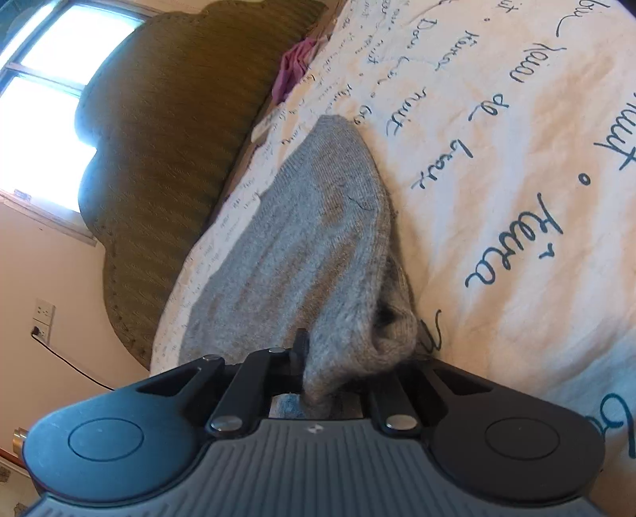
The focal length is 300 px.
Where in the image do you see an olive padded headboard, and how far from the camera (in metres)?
(179,139), 0.964 metres

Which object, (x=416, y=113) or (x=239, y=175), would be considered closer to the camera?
(x=416, y=113)

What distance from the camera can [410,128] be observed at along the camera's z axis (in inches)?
6.16

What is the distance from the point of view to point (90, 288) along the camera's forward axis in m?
0.840

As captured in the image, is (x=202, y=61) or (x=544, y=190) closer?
(x=544, y=190)

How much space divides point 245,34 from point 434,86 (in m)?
1.423

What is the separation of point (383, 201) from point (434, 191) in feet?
0.084

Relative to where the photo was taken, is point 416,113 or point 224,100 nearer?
point 416,113

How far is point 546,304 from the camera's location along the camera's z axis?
2.62 inches

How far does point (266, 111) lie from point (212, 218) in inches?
18.69

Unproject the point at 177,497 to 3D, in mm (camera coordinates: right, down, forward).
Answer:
(-23, 38, 34)

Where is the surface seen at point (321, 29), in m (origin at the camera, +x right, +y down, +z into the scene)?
(0.028, -0.989, 0.948)

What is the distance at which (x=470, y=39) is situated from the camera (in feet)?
0.413

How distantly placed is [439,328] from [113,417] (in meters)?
0.105

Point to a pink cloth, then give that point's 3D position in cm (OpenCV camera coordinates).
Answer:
(294,68), at (-5.2, -50.4, 63.3)

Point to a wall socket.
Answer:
(43,318)

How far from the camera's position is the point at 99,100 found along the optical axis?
0.790 metres

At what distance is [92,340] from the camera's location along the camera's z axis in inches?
32.16

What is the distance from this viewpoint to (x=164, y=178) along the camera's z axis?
37.15 inches

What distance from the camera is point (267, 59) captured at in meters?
1.129

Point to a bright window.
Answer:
[52, 100]
